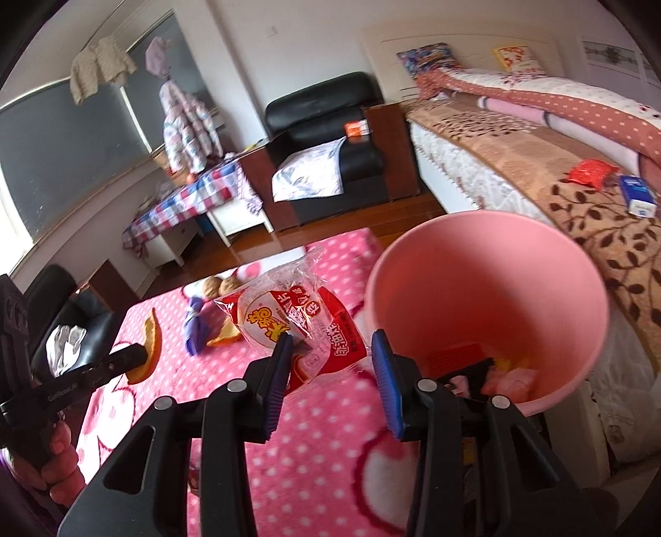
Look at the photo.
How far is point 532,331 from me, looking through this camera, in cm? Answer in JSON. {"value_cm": 25.1}
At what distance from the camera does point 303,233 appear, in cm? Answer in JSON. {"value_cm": 147.1}
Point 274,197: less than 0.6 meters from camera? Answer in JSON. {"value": false}
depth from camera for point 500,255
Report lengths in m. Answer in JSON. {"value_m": 0.253}
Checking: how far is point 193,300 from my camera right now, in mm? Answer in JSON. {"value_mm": 325}
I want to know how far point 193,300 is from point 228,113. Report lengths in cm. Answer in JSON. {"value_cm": 189.4}
